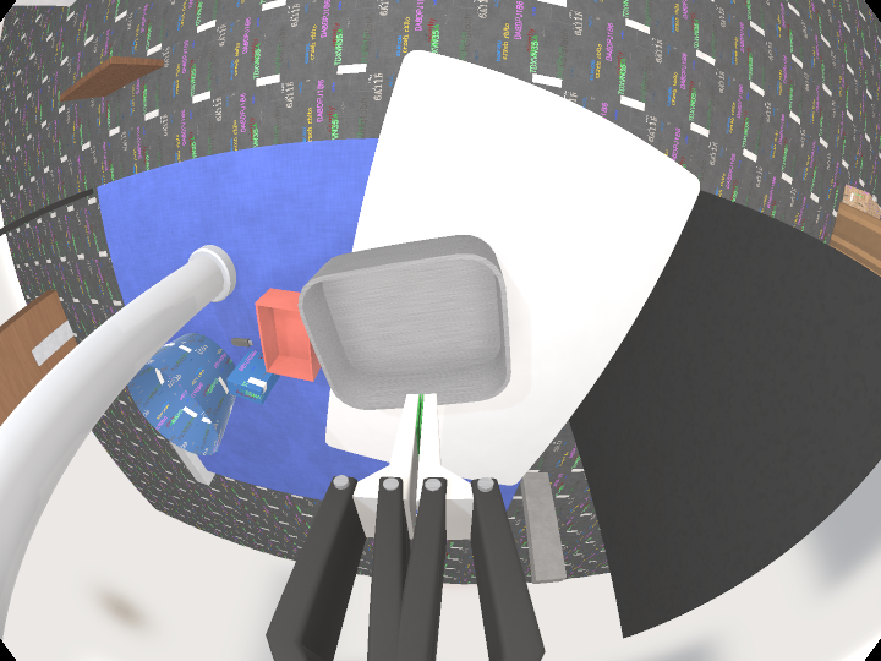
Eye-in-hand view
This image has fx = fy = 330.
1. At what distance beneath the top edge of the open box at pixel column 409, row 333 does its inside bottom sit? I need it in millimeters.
Roughly 69 mm
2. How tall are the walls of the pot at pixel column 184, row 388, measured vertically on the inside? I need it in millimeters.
Roughly 131 mm
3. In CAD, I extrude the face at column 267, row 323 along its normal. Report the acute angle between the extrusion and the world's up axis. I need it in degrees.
Roughly 89°
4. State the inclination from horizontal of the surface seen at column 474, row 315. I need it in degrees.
Roughly 0°
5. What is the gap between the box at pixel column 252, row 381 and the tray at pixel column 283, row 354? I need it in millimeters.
Roughly 7 mm
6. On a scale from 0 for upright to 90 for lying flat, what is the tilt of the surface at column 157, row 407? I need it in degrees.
Roughly 11°
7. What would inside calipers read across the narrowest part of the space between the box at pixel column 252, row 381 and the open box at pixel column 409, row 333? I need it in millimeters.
Roughly 117 mm
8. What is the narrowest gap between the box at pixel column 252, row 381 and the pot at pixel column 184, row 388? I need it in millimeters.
Roughly 25 mm
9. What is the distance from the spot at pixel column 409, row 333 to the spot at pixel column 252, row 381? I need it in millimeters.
Roughly 256 mm
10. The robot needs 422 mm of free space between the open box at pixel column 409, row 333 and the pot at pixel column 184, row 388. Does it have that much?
No
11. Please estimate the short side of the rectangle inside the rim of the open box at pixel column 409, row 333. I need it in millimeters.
Roughly 194 mm
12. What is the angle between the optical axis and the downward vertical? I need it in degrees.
Roughly 32°
